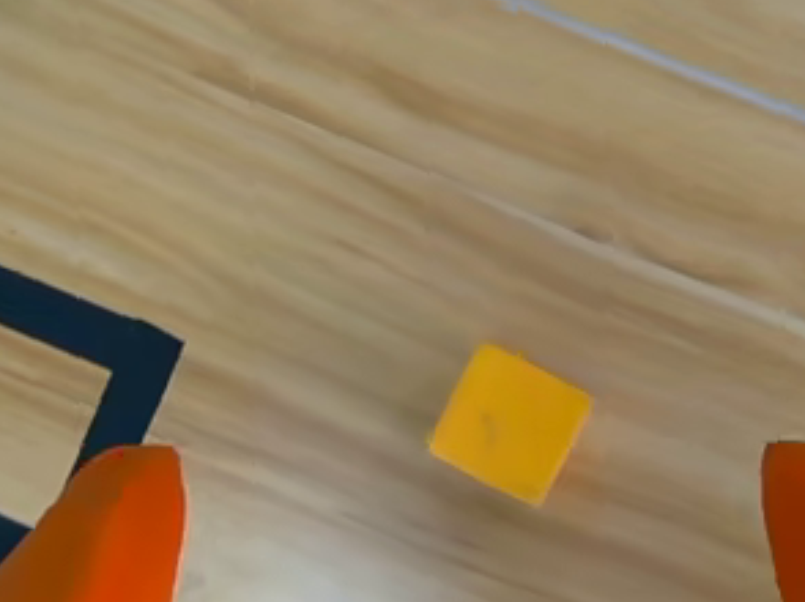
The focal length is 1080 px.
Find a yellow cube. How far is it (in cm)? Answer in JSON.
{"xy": [513, 420], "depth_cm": 33.6}
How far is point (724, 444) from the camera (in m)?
0.372
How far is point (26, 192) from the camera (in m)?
0.381
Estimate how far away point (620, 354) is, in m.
0.373
